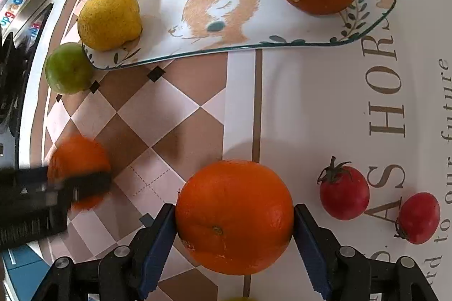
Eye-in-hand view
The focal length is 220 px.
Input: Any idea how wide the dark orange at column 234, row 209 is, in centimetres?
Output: 5.4
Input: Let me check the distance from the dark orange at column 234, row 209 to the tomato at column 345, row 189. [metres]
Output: 0.060
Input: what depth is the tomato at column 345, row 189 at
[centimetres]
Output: 10.3
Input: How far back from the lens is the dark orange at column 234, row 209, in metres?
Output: 0.087
